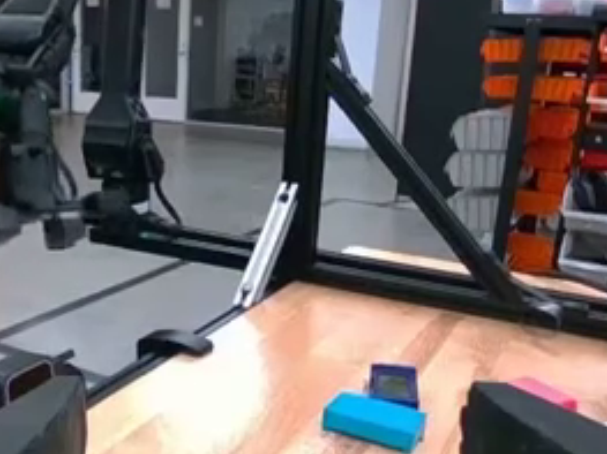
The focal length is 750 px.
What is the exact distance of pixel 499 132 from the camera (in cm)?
273.4

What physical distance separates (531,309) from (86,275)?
2875 millimetres

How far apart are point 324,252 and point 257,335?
0.219m

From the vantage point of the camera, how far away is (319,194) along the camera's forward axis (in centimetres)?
82.1

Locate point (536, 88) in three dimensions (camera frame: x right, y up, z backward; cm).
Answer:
(75.5, 45.3, -263.1)

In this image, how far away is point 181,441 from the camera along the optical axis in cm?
46.9

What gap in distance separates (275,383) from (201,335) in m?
0.110

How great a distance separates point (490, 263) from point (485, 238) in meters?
2.133

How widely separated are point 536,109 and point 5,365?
2.466 meters

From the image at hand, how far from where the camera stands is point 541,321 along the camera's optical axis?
2.406 ft

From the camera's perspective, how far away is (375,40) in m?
5.207

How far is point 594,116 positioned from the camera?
8.069 ft

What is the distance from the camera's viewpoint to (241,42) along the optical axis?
5267 mm

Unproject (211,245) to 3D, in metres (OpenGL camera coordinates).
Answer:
(-0.112, -0.022, -0.876)

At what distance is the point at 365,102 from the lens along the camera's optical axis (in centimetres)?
77.2

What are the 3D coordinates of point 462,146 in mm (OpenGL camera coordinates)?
(567, 291, -2868)

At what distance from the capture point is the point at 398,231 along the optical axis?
135.92 inches

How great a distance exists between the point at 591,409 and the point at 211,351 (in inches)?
11.53
